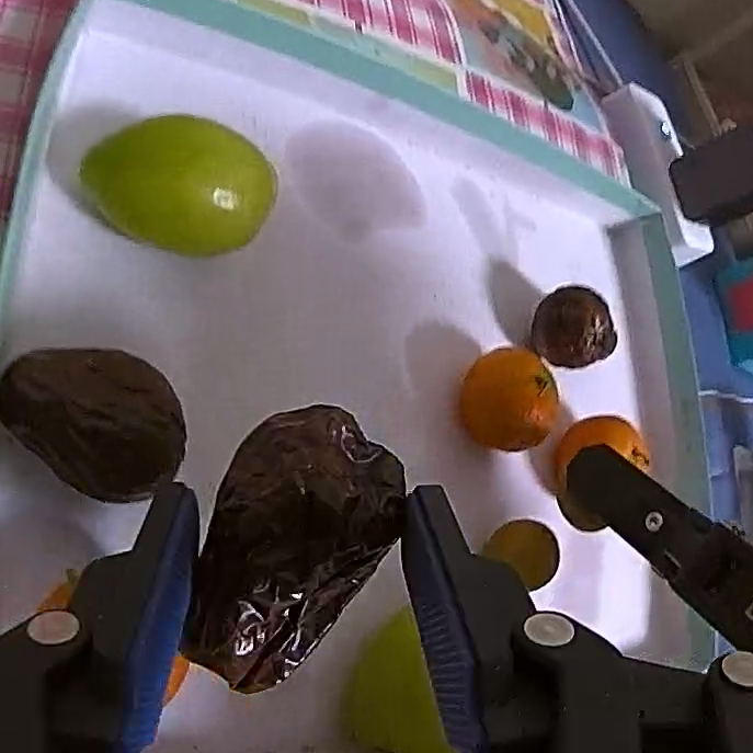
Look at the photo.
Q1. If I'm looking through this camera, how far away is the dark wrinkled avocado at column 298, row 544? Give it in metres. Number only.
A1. 0.109

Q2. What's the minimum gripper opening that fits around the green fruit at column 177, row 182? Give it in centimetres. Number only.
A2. 3.6

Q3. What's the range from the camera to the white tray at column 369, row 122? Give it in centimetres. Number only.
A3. 25.1

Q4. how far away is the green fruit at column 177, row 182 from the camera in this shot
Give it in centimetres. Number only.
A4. 16.4

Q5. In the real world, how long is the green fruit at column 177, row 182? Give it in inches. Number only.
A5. 2.0

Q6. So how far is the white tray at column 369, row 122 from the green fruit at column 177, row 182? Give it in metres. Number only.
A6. 0.113

